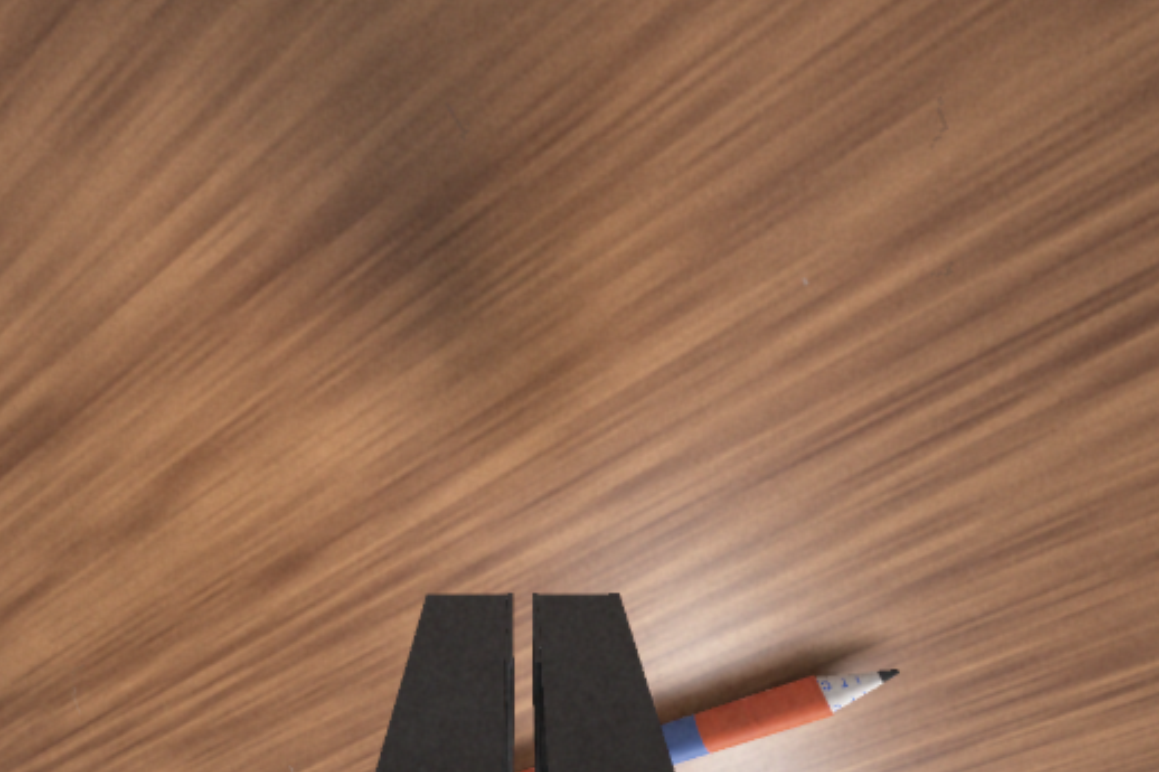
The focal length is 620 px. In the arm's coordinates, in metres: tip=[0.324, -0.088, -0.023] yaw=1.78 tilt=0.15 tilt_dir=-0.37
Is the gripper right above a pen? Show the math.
Pen: pixel (737, 723)
Spot straight below the gripper: (534, 538)
Error right in the image ≈ 0.044 m
Error up in the image ≈ -0.041 m
Image right, in the arm's axes = (cos(yaw), sin(yaw)) = (cos(1.78), sin(1.78)) = (-0.208, 0.978)
Image up, in the arm's axes = (-sin(yaw), cos(yaw)) = (-0.978, -0.208)
Move = error right · image right + error up · image up = 0.044 · (-0.208, 0.978) + (-0.041) · (-0.978, -0.208) = (0.031, 0.052) m
Target = tip + move = (0.324, -0.088) + (0.031, 0.052) = (0.355, -0.036) m
Distance to move = √(0.031² + 0.052²) = 0.061 m
Lined up (within 0.02 m)? 0.061 ≥ 0.02, so no
